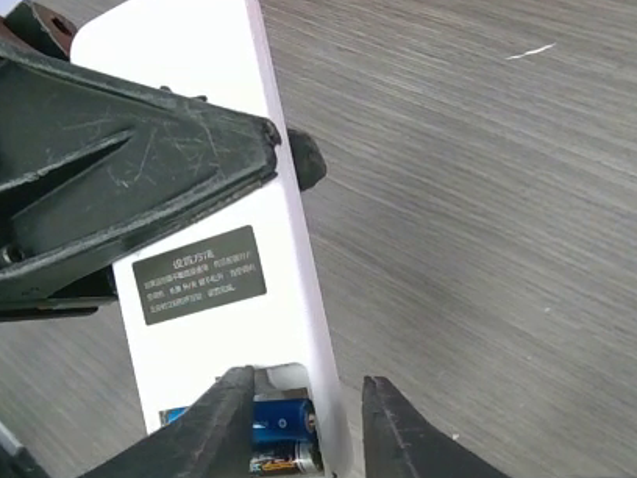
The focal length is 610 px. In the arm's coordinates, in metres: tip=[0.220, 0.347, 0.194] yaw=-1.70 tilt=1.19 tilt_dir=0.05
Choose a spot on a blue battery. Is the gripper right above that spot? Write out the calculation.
Blue battery: pixel (280, 422)
Going straight down, the gripper lands at: (306, 387)
Offset right in the picture ≈ -0.005 m
Offset up in the picture ≈ -0.009 m
Picture right, in the arm's axes = (cos(yaw), sin(yaw)) = (cos(-1.70), sin(-1.70)) = (-0.129, -0.992)
Picture up, in the arm's axes = (-sin(yaw), cos(yaw)) = (0.992, -0.129)
Move = offset right × picture right + offset up × picture up = -0.005 × (-0.129, -0.992) + (-0.009) × (0.992, -0.129) = (-0.008, 0.006) m
New position = tip + move = (0.220, 0.347) + (-0.008, 0.006) = (0.212, 0.353) m
Distance to move = √((-0.008)² + 0.006²) = 0.010 m
Lined up (within 0.02 m)? 0.010 < 0.02, so yes
